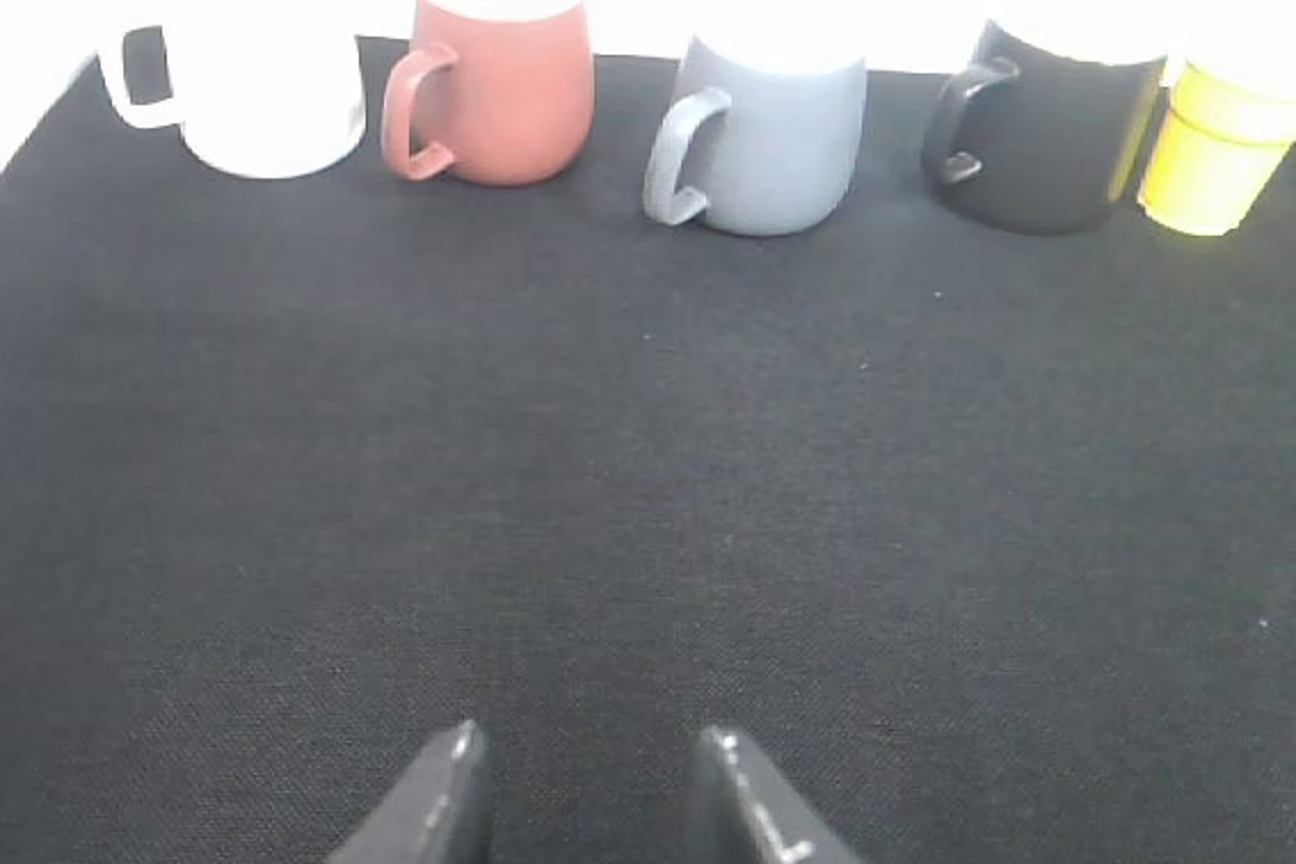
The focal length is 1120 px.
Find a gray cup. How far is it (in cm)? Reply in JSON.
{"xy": [755, 154], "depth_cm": 49.3}
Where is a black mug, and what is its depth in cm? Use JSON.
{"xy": [1034, 136], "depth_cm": 51.6}
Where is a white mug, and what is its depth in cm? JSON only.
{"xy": [268, 104], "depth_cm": 53.0}
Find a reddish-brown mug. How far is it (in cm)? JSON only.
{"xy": [490, 90], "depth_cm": 51.8}
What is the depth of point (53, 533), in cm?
38.5
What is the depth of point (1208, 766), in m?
0.34
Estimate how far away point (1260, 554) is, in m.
0.40
